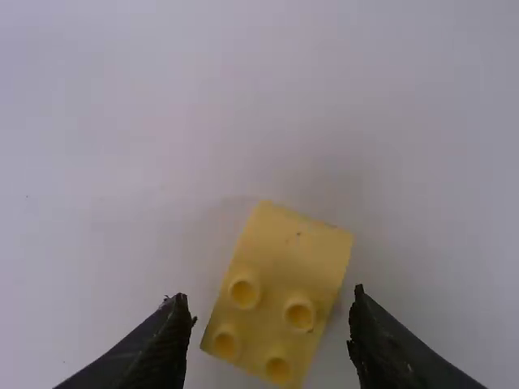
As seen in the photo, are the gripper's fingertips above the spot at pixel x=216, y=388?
Yes.
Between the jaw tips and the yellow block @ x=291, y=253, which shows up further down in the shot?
The jaw tips.
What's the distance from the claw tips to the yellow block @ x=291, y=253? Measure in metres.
Approximately 0.021 metres.
